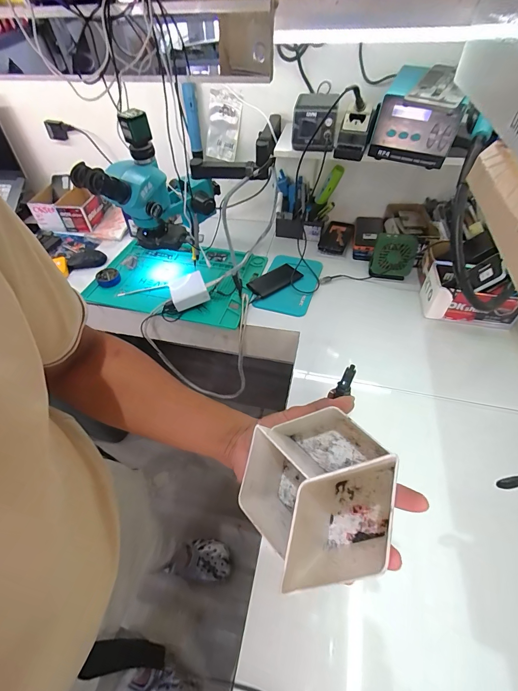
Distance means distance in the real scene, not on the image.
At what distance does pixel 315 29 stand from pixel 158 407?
594mm

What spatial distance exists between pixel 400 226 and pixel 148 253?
71.5cm

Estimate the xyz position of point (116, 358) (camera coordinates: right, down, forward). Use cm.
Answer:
(-16.5, 1.4, 36.5)

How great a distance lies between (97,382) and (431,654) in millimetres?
515

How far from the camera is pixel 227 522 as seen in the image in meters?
1.256

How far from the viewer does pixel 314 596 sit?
0.448 meters

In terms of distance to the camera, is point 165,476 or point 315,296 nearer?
point 315,296

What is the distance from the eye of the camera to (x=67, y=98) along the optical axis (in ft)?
2.830

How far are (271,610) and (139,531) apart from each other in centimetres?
22.5

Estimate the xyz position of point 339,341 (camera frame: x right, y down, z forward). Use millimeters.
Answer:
(211, -12, 851)

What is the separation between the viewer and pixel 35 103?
87.3 cm

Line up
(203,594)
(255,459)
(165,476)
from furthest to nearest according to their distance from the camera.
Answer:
1. (165,476)
2. (203,594)
3. (255,459)

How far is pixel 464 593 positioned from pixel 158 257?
3.125ft

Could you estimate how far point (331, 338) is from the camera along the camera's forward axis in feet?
2.795

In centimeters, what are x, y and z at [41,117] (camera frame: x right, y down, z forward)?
(-62.8, -65.8, 88.5)

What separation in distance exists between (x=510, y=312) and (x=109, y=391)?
779 mm

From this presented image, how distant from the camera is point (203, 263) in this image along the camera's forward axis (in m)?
0.890

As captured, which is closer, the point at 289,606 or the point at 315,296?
the point at 289,606

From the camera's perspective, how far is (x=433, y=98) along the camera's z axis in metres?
0.549

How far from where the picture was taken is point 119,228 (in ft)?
3.275

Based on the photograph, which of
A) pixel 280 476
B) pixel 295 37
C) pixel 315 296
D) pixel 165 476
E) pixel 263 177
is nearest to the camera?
pixel 280 476

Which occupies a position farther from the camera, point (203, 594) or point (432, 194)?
point (203, 594)

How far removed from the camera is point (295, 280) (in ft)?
2.793
